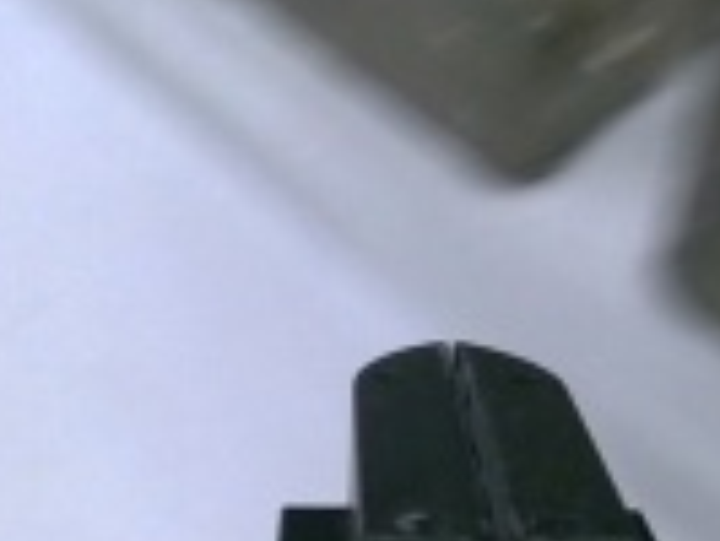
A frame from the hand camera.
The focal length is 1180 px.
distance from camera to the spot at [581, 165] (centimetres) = 21.6
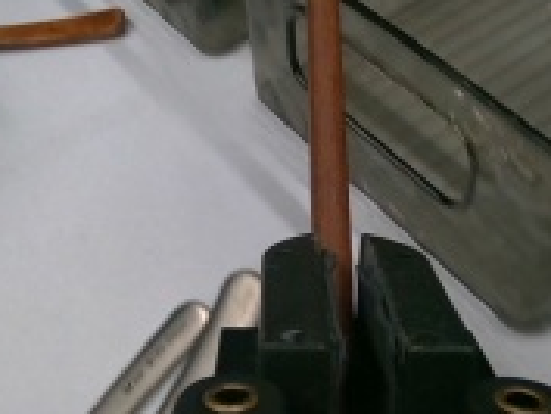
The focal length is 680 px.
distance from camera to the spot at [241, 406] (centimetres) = 6.7
